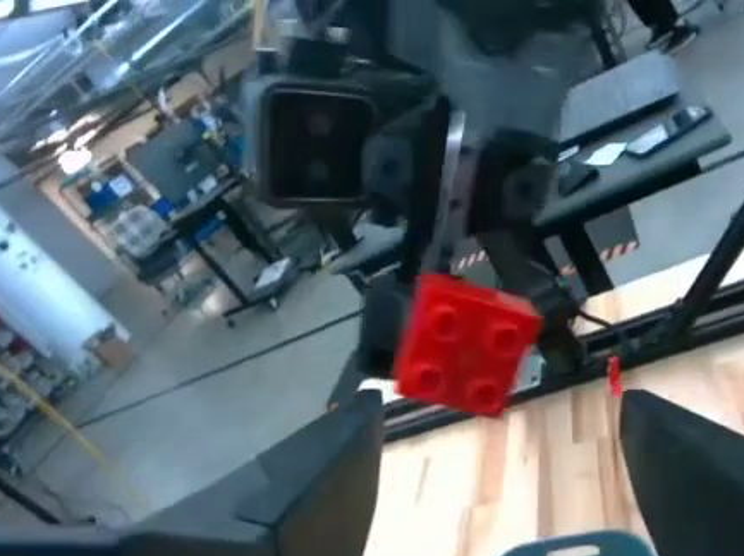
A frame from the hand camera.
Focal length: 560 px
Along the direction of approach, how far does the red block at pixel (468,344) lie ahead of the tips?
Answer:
about 3.5cm
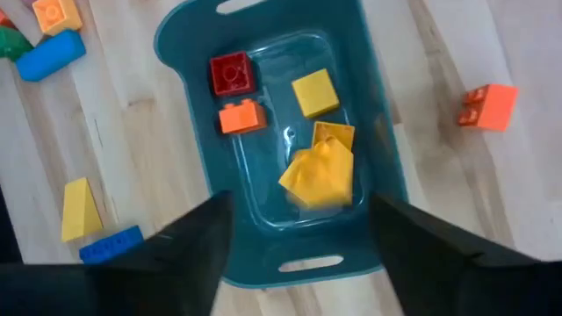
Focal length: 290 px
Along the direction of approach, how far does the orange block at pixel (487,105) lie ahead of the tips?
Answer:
about 10.8cm
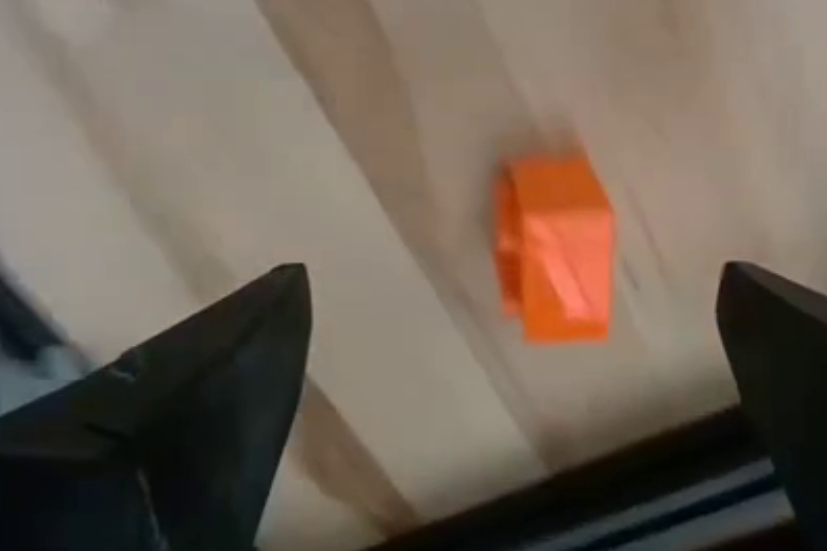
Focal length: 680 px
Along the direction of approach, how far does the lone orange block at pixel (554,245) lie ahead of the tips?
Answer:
about 3.5cm
